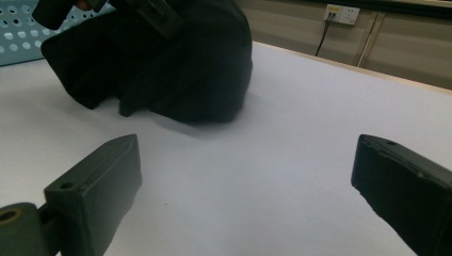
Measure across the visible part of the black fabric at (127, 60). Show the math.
Physical size: about 22.5 cm
Edges: (47, 60), (251, 60)
Size in pixels = 251 - 47 = 204 px
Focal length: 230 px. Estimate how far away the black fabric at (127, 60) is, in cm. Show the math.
Depth = focal length * physical size / size in pixels = 230 * 22.5 / 204 = 25.4 cm
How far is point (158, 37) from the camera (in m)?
0.232
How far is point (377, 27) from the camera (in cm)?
120.2
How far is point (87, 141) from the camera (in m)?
0.215
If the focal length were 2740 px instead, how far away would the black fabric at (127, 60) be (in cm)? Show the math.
Depth = focal length * physical size / size in pixels = 2740 * 22.5 / 204 = 302.2 cm
